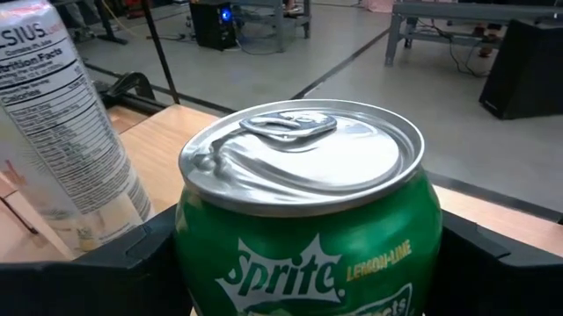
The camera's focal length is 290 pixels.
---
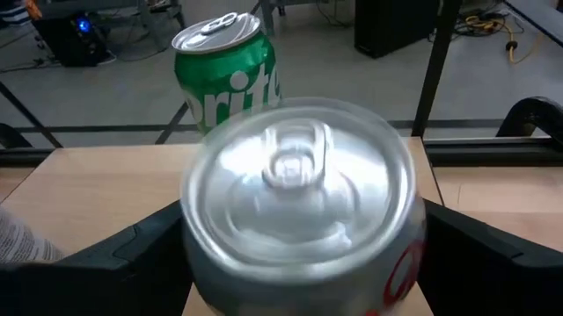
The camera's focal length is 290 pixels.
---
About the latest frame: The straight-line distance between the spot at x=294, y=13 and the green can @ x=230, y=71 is 3.17 m.
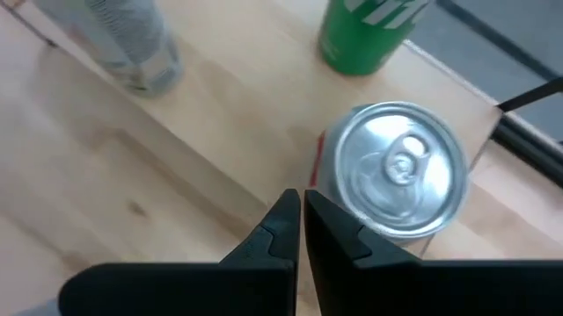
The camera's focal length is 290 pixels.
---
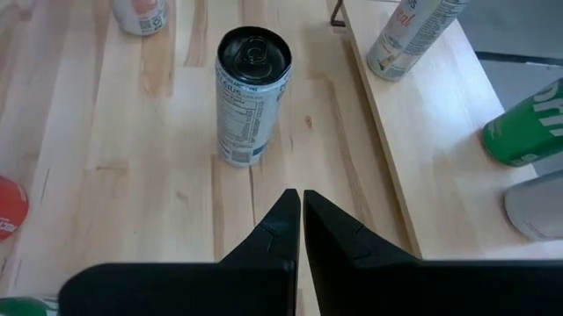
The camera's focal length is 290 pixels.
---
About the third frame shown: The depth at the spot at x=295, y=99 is 0.24 m.
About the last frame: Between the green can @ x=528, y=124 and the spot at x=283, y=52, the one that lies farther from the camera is the green can @ x=528, y=124.
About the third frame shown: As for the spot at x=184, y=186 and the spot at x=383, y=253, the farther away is the spot at x=184, y=186.
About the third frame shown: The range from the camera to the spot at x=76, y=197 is 0.26 m.
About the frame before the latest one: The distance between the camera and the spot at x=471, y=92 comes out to 0.26 m.
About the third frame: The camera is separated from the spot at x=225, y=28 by 0.25 m.
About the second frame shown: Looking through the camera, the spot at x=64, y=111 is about 2.23 m away.
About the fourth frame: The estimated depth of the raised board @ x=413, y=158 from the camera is 0.33 m.
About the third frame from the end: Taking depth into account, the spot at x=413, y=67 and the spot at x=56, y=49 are 3.21 m apart.
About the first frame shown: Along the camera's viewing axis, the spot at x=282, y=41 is 2.93 m out.
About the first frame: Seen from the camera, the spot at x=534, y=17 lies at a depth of 1.64 m.
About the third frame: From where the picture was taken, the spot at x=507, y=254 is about 0.27 m away.
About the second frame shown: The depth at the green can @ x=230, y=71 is 0.16 m.
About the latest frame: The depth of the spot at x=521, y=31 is 1.94 m.
